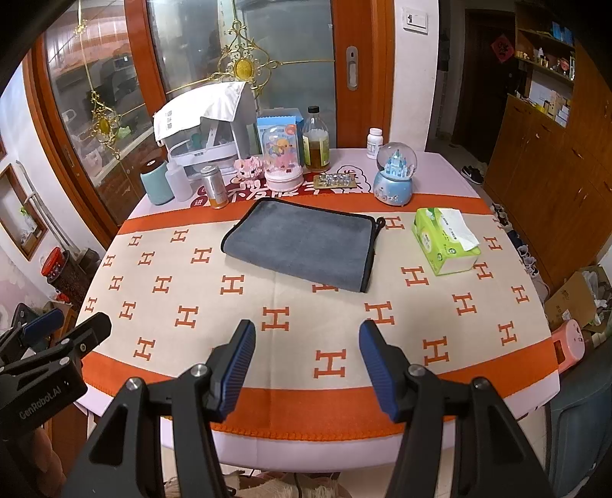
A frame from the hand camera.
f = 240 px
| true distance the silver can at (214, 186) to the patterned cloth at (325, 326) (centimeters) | 43.3 |
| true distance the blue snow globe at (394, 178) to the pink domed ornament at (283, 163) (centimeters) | 28.8 |
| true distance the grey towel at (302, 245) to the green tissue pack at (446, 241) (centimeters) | 28.1 |
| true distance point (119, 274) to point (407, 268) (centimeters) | 69.5 |
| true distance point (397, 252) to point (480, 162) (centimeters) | 296.7 |
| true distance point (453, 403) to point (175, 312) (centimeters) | 46.1 |
